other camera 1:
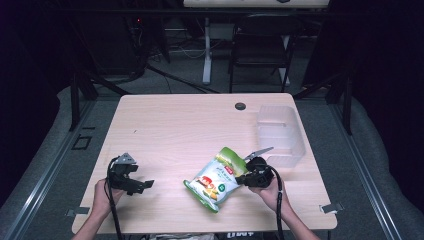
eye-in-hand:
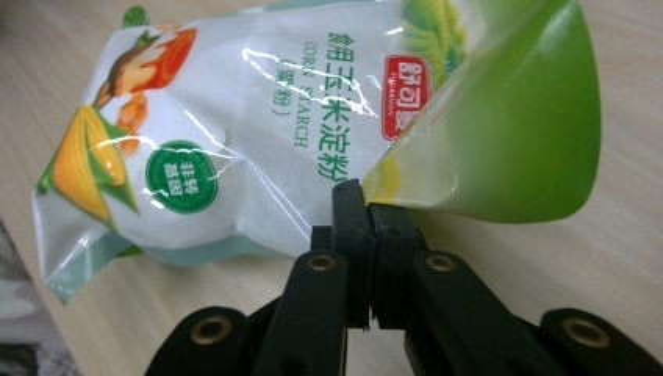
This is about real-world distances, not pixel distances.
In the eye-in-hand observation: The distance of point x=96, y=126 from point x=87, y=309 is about 99 mm.
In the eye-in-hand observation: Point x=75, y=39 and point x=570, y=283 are 322 mm apart.
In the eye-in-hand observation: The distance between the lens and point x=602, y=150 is 127 mm.
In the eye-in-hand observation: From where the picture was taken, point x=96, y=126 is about 134 mm away.
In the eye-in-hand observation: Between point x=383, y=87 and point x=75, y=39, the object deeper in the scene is point x=75, y=39.
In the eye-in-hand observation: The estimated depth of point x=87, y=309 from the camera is 172 mm.
